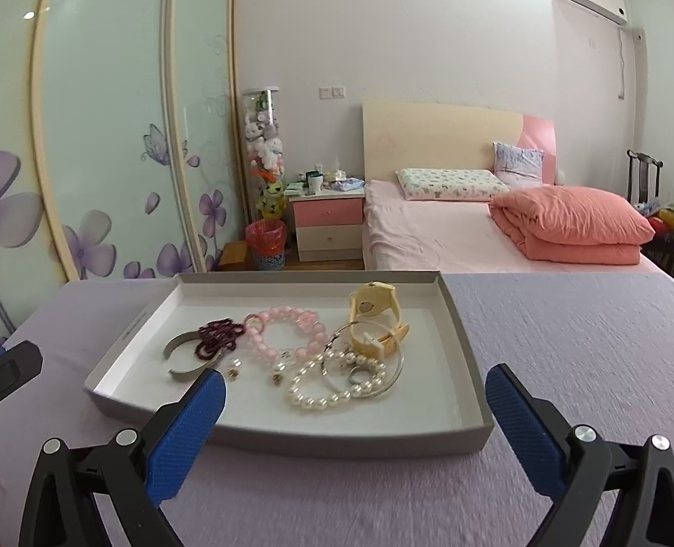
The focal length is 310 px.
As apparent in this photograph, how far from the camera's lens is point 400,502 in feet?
0.500

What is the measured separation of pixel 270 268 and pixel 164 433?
1.980m

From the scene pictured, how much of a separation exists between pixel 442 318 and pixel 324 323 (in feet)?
0.395

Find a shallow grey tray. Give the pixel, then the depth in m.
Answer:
[464, 351], 0.237 m

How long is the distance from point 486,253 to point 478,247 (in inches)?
1.98

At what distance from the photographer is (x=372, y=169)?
2061mm

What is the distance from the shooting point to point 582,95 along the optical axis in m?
1.658

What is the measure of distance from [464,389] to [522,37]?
2618 mm

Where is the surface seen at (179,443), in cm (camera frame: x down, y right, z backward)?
(4.8, -4.6, -7.2)

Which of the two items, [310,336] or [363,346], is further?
[310,336]

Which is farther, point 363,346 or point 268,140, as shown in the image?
point 268,140

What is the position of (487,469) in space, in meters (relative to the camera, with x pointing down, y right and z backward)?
(0.132, 0.099, -0.162)

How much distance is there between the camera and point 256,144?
6.180ft

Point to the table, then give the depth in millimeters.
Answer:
[586,335], 260 millimeters

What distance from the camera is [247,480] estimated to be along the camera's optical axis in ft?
0.562

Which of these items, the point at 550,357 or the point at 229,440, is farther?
the point at 550,357

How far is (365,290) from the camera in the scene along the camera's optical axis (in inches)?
12.11

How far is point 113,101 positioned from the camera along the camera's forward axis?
32.00 inches

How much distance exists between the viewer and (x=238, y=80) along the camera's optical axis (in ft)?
6.090
